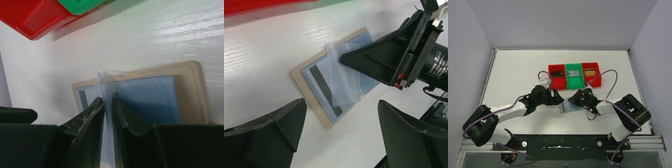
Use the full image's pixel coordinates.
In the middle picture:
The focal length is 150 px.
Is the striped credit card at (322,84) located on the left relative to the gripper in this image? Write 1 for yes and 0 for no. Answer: 1
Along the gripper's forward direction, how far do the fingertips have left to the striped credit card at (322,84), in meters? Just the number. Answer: 0.059
